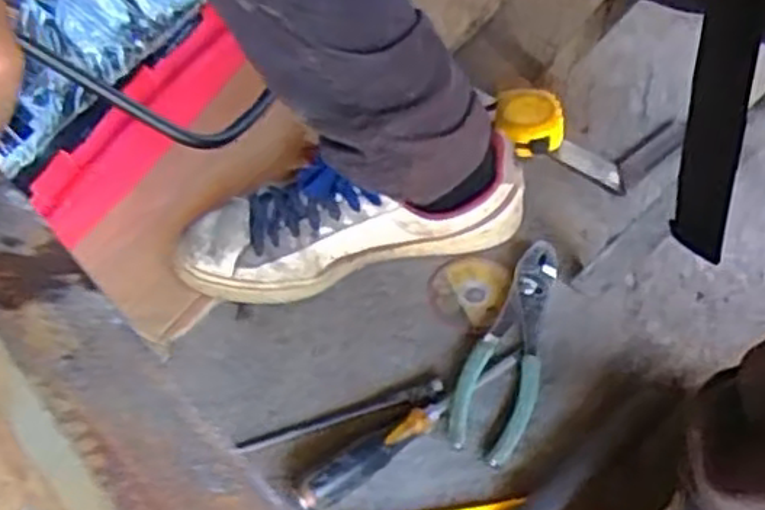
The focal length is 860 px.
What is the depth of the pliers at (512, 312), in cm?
63.5
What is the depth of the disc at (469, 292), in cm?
68.6
